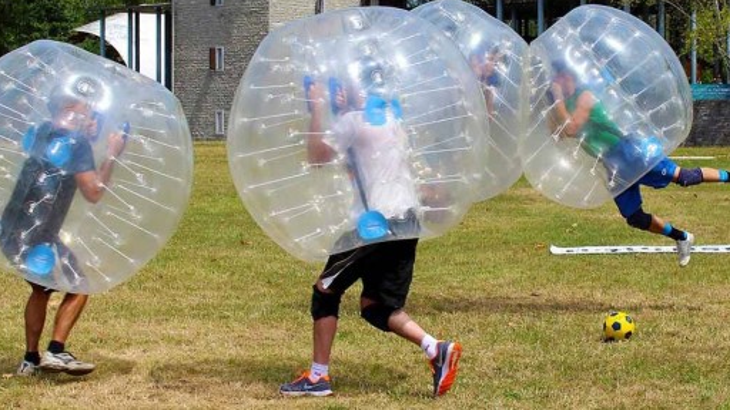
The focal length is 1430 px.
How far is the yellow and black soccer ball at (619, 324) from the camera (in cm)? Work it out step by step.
Endpoints: (602, 326), (636, 326)
Real size ~ 21.6 cm
Apparent size = 636 - 602 = 34 px
Depth = focal length * real size / apparent size = 1430 * 21.6 / 34 = 908.5 cm
